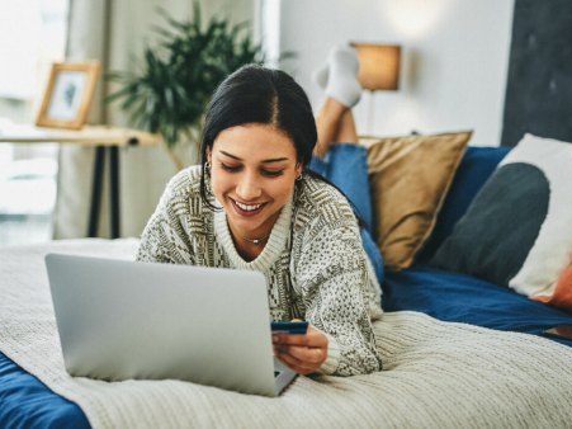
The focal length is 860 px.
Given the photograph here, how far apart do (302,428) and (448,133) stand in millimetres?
1617

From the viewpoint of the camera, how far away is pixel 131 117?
4399 mm

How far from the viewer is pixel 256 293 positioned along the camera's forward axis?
1.17 meters

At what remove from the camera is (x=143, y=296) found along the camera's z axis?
4.07 ft

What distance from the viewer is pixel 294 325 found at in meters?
1.30

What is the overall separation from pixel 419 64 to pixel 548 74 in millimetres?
1175

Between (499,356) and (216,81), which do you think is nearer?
(499,356)

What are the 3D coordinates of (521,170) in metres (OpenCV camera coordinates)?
(0.64, -0.12, 2.38)

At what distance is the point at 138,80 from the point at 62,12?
666mm

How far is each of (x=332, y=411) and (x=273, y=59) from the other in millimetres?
3841

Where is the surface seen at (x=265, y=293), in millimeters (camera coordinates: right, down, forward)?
(-27, 107, 1162)

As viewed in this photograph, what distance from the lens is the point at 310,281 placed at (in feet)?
5.08

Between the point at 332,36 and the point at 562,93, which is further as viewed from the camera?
the point at 332,36

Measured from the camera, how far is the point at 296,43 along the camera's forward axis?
495 centimetres

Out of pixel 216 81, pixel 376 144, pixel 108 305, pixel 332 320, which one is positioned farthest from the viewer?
pixel 216 81

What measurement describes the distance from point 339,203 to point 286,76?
26 centimetres

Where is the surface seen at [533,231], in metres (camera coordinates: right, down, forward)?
(0.63, 0.04, 2.22)

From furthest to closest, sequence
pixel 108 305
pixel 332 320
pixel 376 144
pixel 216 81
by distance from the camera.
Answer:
pixel 216 81 > pixel 376 144 > pixel 332 320 > pixel 108 305

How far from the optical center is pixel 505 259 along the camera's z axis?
2249mm

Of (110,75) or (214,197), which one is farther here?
(110,75)

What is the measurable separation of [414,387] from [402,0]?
309 cm

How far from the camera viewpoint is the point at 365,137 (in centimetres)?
289

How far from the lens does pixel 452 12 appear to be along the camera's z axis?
3905 millimetres
